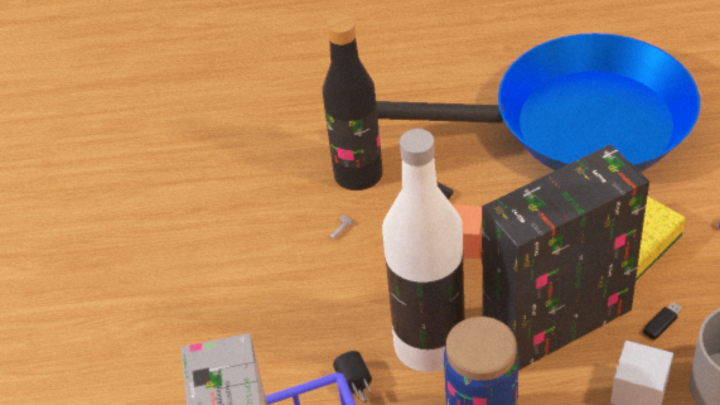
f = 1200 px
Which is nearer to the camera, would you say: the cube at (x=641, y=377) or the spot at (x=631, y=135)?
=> cube at (x=641, y=377)
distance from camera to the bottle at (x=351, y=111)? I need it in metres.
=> 1.34
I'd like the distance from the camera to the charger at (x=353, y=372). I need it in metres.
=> 1.22
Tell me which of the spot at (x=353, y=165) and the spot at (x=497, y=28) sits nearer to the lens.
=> spot at (x=353, y=165)
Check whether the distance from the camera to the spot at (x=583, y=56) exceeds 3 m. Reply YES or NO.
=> NO
